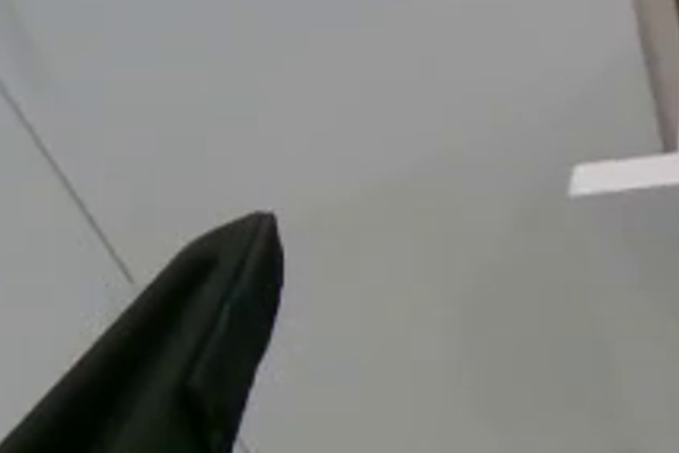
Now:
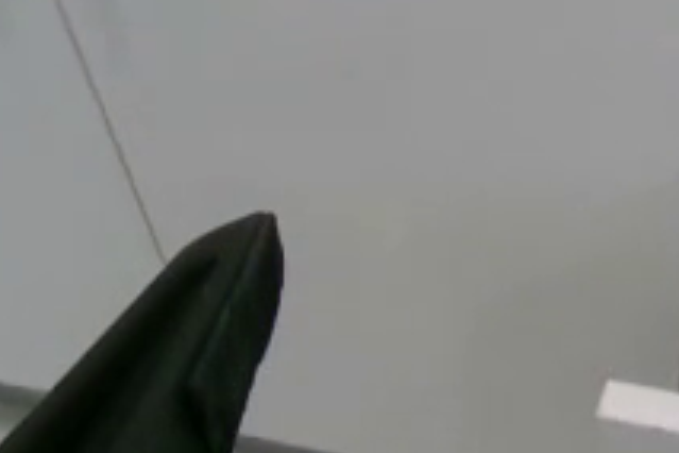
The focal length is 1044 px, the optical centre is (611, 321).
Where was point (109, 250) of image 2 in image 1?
[94, 313]
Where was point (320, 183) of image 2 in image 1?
[278, 171]
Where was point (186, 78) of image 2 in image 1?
[119, 96]
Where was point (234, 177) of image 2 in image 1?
[193, 191]
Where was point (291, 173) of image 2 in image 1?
[247, 169]
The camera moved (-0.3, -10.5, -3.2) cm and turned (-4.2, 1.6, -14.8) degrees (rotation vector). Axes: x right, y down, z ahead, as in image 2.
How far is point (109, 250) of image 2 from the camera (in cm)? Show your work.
Match in image 1: (94, 313)
Lens distortion: small
With the camera's turn undone = (94, 313) rotated by (4.2, -1.6, 14.8) degrees = (83, 98)
Parallax in y = 98 − 250 = -152 px
Pixels from centre = 98 − 321 = -223 px
Depth = (focal length × move down − pixels from centre × move ahead) / parallax = (1044 × (-10.5) − (-223) × (-3.2)) / (-152) = (-10962 − 713.6) / (-152) = -11675.6 / (-152) = 76.8 cm
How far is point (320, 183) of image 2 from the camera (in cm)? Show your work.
Match in image 1: (278, 171)
Lens distortion: small
With the camera's turn undone = (278, 171) rotated by (4.2, -1.6, 14.8) degrees = (301, 5)
Parallax in y = 5 − 183 = -178 px
Pixels from centre = 5 − 321 = -316 px
Depth = (focal length × move down − pixels from centre × move ahead) / parallax = (1044 × (-10.5) − (-316) × (-3.2)) / (-178) = (-10962 − 1011.2) / (-178) = -11973.2 / (-178) = 67.3 cm
